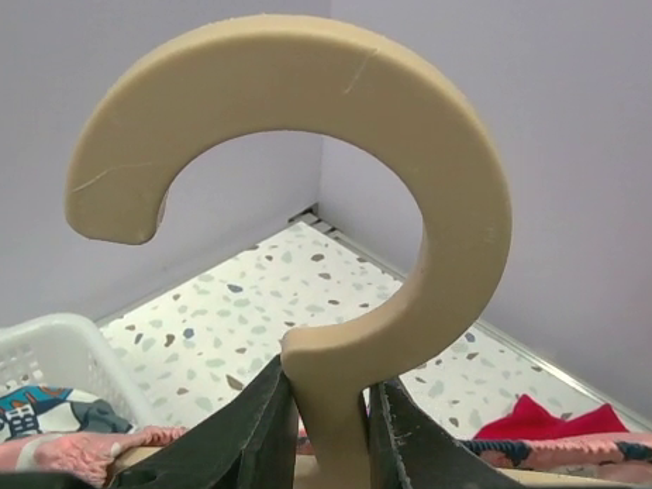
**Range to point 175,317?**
65 cm

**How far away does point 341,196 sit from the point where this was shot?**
83 cm

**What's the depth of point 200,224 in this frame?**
70 cm

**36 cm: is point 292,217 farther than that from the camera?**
Yes

